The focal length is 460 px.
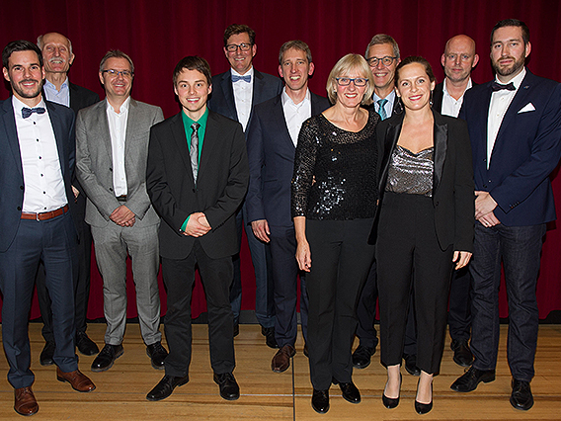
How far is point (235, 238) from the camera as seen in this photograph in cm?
288

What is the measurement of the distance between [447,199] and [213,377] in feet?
6.35

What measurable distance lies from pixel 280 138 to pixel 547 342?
9.23 ft

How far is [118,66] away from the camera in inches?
123

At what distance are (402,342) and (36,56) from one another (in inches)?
110

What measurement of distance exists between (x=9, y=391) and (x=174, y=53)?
9.37ft

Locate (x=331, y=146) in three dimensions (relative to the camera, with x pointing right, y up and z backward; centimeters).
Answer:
(28, 35, -253)

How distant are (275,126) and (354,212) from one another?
913 mm

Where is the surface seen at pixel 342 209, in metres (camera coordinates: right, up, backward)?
(0.34, 0.01, -2.55)

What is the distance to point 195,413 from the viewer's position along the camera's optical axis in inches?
109

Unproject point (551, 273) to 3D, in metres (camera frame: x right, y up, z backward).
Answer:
(2.39, -0.55, -4.09)

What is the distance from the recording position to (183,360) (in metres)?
2.94

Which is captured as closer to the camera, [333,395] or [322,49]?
[333,395]

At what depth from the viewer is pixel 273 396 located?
296 centimetres

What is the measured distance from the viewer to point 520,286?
2912mm

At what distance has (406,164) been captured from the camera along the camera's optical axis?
255 centimetres

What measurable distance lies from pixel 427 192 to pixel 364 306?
3.92 feet

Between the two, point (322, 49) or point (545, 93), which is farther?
point (322, 49)

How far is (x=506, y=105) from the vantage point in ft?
9.63

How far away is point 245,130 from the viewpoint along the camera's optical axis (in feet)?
11.6

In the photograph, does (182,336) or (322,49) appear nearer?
(182,336)
